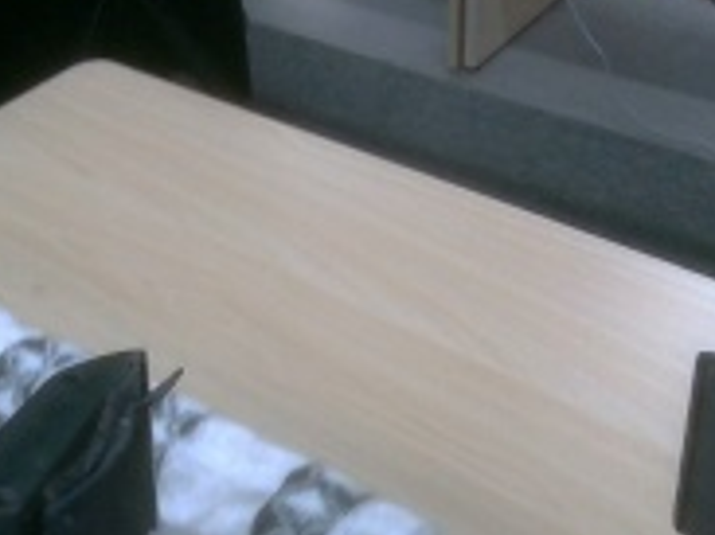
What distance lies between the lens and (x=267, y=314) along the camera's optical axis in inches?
17.93

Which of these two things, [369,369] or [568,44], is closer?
[369,369]

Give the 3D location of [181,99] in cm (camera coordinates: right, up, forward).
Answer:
(-12.8, 12.0, 62.7)

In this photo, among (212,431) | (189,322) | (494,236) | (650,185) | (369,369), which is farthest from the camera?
(650,185)

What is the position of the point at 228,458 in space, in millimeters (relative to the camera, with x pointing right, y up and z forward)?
(-22, -34, 146)

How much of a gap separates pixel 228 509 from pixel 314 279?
1.099ft

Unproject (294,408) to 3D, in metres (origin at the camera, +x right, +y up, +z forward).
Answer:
(-0.030, -0.068, 0.405)

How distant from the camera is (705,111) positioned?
1.70 m

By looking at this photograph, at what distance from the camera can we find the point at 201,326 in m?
0.45

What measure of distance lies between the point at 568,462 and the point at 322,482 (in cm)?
25.8

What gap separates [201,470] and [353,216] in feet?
1.23

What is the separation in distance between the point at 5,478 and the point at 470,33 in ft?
6.00

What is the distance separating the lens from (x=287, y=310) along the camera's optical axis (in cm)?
45.6

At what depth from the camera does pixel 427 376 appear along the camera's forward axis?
417 millimetres

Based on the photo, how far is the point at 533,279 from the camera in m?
0.46

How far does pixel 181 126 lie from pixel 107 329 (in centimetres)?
19.8

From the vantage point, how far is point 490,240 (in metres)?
0.49

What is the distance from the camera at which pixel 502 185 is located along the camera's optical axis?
1.57 metres

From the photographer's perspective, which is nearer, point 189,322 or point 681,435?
point 681,435

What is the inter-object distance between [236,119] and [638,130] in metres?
1.25

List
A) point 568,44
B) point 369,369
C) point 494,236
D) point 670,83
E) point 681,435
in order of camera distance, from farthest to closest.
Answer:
1. point 568,44
2. point 670,83
3. point 494,236
4. point 369,369
5. point 681,435

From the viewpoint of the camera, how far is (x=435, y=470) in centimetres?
37.4

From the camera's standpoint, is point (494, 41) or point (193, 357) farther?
point (494, 41)
